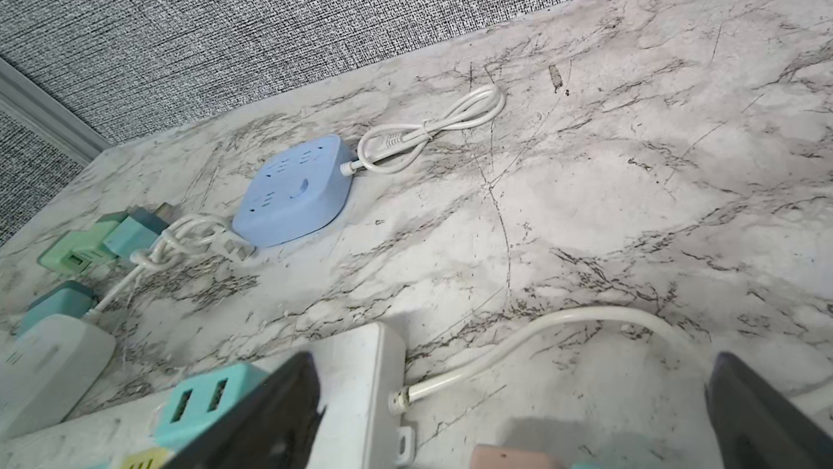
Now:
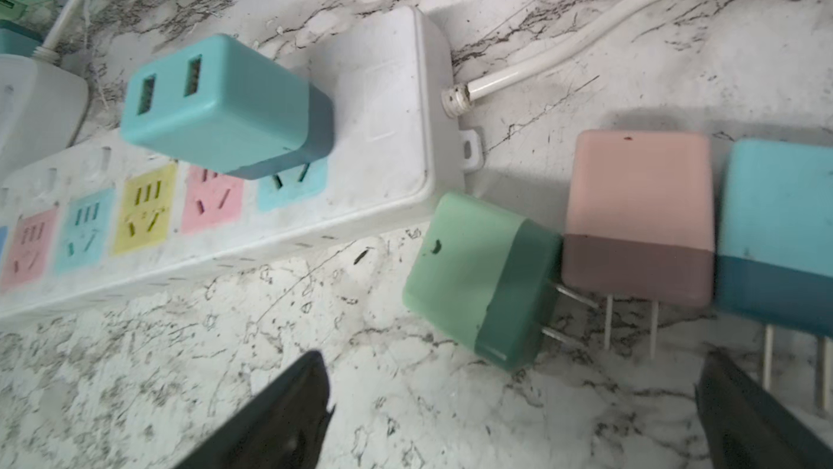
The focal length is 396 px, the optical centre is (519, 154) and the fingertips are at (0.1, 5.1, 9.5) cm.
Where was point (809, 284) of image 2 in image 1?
out of view
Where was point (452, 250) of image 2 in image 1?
out of view
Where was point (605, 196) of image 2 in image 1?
out of view
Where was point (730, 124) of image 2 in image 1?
[590, 439]
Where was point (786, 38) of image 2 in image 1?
[627, 368]
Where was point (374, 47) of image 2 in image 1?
[346, 354]
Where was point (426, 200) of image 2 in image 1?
out of view
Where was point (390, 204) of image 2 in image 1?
out of view
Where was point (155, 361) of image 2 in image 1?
out of view
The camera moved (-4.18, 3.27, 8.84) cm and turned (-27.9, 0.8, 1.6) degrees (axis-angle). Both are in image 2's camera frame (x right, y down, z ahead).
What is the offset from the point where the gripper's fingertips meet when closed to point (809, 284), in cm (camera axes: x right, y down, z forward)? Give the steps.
Match in image 1: out of view, so can't triangulate
Estimated depth ≈ 10.0 cm
Right of the camera ≈ 7.3 cm
Down from the camera ≈ 3.1 cm
From the fingertips = (right, down, depth) - fingertips = (7.3, 3.1, 10.0) - (0.1, 5.1, 9.5) = (7.2, -2.0, 0.5) cm
Would closing now pinch that exact spot? no
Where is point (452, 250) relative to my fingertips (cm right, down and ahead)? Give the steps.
Match in image 1: out of view, so can't triangulate
Estimated depth ≈ 13.0 cm
Right of the camera ≈ -2.2 cm
Down from the camera ≈ 2.9 cm
From the fingertips = (right, down, depth) - fingertips = (-2.2, 2.9, 13.0) - (0.1, 5.1, 9.5) = (-2.3, -2.2, 3.5) cm
Would closing now pinch that exact spot? no
